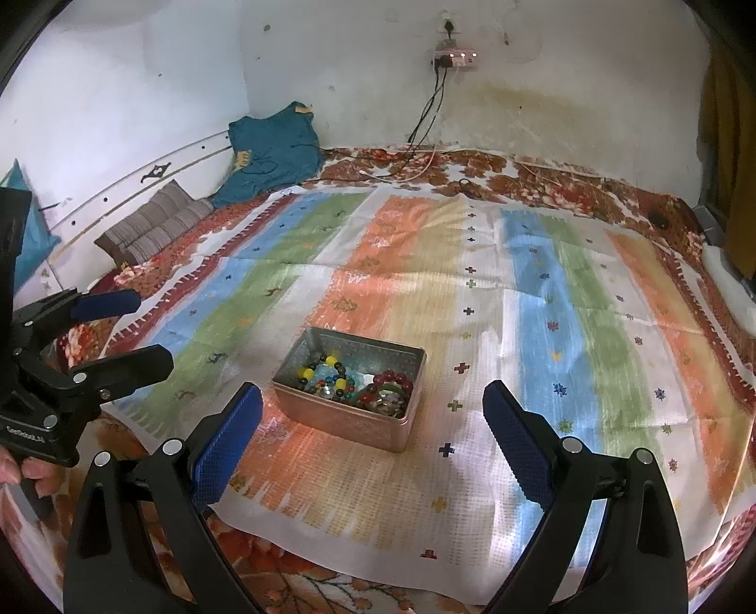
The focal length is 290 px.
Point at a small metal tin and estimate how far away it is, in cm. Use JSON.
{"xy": [363, 354], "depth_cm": 33.3}
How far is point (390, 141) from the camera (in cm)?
105.0
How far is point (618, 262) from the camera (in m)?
0.513
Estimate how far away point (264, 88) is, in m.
1.006
